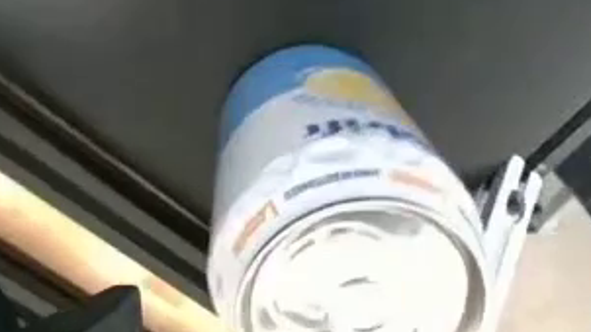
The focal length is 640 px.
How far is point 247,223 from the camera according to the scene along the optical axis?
0.127 meters

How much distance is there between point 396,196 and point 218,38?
126 millimetres

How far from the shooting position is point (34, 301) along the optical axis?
0.242m

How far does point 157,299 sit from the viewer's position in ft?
0.845

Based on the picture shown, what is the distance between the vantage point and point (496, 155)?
25.2 cm

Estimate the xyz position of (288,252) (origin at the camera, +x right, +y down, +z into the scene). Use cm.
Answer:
(-0.1, 1.7, 12.1)

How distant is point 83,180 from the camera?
0.229m

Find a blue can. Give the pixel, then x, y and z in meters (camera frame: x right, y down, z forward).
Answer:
(337,235), at (0.008, 0.014, 0.122)

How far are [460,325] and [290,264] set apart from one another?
0.042 m

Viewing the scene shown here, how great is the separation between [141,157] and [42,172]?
0.036 meters

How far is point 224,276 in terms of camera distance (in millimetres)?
129

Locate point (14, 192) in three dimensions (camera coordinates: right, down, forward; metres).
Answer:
(-0.103, 0.010, 0.234)

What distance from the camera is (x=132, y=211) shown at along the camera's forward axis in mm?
235

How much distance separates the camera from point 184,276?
247 millimetres

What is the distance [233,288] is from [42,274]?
0.156 metres
